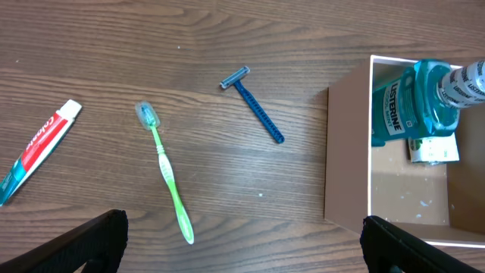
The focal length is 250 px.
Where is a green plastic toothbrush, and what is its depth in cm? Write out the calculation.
Position in the image: (145, 112)
Edges: (142, 102), (193, 237)
Apparent size = sqrt((193 - 142)^2 + (237 - 102)^2) = 144 px
True size: about 17.9 cm
Depth = focal length * true size / apparent size = 250 * 17.9 / 144 = 31.1 cm
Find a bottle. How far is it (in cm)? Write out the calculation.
Position in the image: (418, 102)
Edges: (421, 61), (432, 136)
Apparent size = sqrt((432 - 421)^2 + (136 - 61)^2) = 76 px
True size: about 7.1 cm
Depth = focal length * true size / apparent size = 250 * 7.1 / 76 = 23.4 cm
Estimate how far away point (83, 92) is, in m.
0.321
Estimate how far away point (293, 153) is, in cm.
33.7
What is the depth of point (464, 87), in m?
0.187
